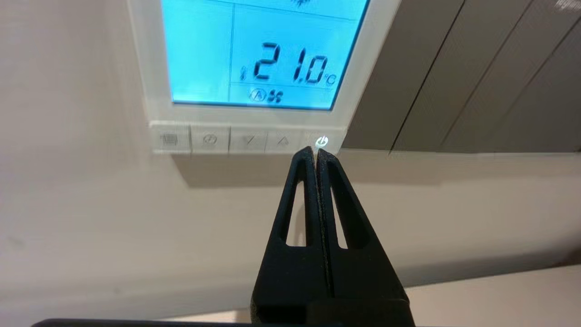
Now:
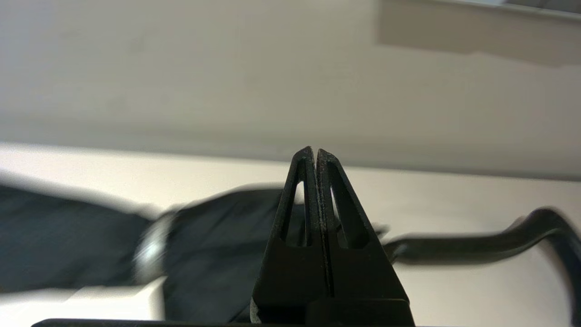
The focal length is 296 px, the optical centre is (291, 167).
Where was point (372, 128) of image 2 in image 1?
[233, 260]
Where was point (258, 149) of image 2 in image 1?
[80, 299]
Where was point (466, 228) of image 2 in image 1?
out of view
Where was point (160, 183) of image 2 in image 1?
out of view
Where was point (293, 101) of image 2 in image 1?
[102, 252]
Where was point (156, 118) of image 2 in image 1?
out of view
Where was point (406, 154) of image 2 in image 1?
hidden
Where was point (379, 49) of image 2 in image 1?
[202, 190]
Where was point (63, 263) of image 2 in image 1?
out of view
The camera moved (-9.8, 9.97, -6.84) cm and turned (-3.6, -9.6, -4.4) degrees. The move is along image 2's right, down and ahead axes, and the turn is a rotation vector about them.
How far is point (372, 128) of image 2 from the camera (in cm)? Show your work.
Same point in image 1: (233, 260)
Lens distortion: small
Corrected for the turn = (233, 260) rotated by (3.6, 9.6, 4.4) degrees = (278, 236)
Shift in y = 236 - 128 = 108 px
Pixels from centre = 236 - 167 = 69 px
Depth = (focal length × move down - pixels from centre × move ahead) / shift = (296 × 9.97 - 69 × (-6.84)) / 108 = (2951.12 - (-471.96)) / 108 = 3423.08 / 108 = 31.7 cm
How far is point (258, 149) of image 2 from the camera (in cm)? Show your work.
Same point in image 1: (80, 299)
Lens distortion: small
Corrected for the turn = (80, 299) rotated by (3.6, 9.6, 4.4) degrees = (144, 253)
Shift in x = 144 - 258 = -114 px
Pixels from centre = 144 - 291 = -147 px
Depth = (focal length × move right - pixels from centre × move ahead) / shift = (296 × (-9.8) - (-147) × (-6.84)) / (-114) = (-2900.8 - 1005.48) / (-114) = -3906.28 / (-114) = 34.3 cm
